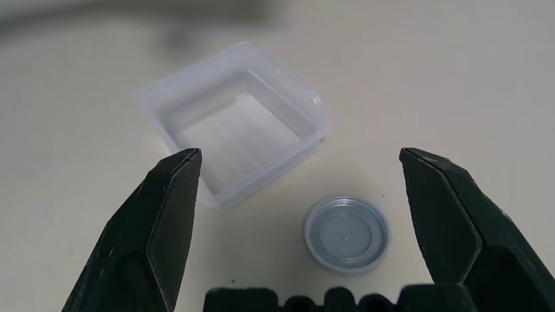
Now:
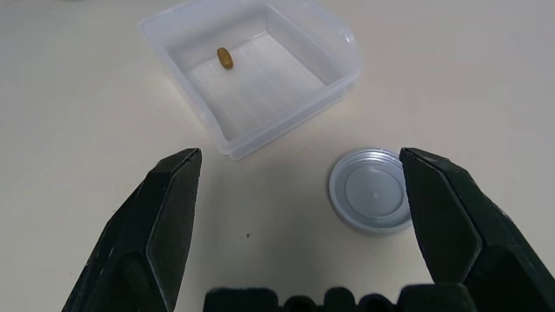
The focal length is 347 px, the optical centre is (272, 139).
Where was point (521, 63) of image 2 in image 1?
[472, 112]
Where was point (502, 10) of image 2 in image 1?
[454, 65]
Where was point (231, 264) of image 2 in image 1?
hidden
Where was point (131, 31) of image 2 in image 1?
[128, 95]
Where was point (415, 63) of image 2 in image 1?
[380, 116]
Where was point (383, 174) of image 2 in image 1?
[353, 218]
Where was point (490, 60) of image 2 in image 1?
[446, 111]
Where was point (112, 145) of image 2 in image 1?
[110, 202]
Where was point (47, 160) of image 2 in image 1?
[50, 218]
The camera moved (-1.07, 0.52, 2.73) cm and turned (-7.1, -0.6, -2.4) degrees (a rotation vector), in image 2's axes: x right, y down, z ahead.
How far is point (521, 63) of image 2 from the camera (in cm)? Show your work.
Same point in image 1: (472, 112)
Lens distortion: small
With the camera's turn undone = (472, 112) rotated by (7.1, 0.6, 2.4) degrees = (482, 77)
Parallax in x = 482 − 521 = -39 px
Pixels from centre = 482 − 272 = 210 px
Depth = (focal length × move right − pixels from centre × move ahead) / parallax = (347 × (-1.07) − 210 × 2.73) / (-39) = (-371.29 − 573.3) / (-39) = -944.59 / (-39) = 24.2 cm
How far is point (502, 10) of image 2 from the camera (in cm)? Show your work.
Same point in image 1: (454, 65)
Lens distortion: small
With the camera's turn undone = (454, 65) rotated by (7.1, 0.6, 2.4) degrees = (469, 26)
Parallax in x = 469 − 502 = -33 px
Pixels from centre = 469 − 272 = 197 px
Depth = (focal length × move right − pixels from centre × move ahead) / parallax = (347 × (-1.07) − 197 × 2.73) / (-33) = (-371.29 − 537.81) / (-33) = -909.1 / (-33) = 27.5 cm
